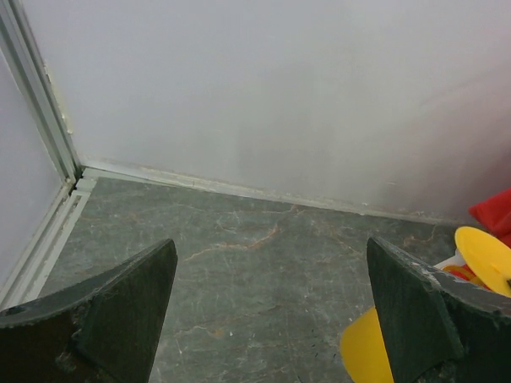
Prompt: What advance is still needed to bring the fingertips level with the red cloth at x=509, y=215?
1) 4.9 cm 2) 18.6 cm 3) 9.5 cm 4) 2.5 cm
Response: 2

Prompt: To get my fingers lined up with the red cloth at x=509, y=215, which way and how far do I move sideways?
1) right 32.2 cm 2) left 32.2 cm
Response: 1

